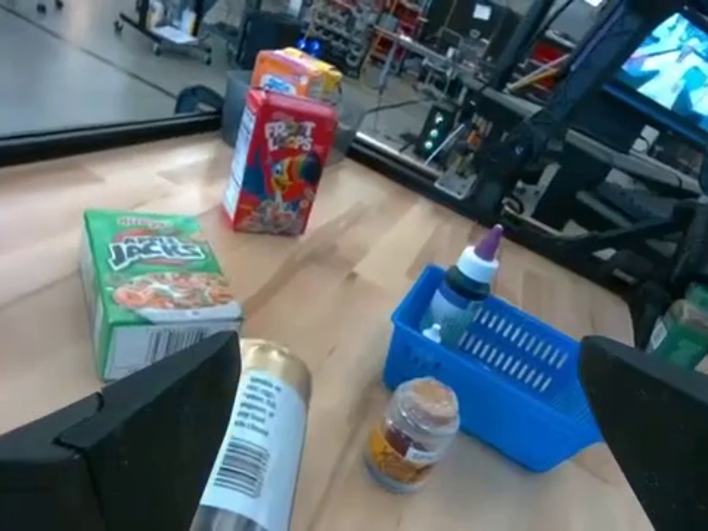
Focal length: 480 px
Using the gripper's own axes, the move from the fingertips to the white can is 0.064 metres to the left, 0.092 metres down and 0.089 metres forward.
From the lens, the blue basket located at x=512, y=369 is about 0.456 metres away.
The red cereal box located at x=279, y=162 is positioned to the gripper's left.
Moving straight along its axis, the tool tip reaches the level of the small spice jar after 0.143 metres.
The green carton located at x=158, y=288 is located 0.251 metres from the end effector's fingertips.
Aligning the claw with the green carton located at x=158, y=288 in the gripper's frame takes 0.148 metres to the left and 0.063 metres down.
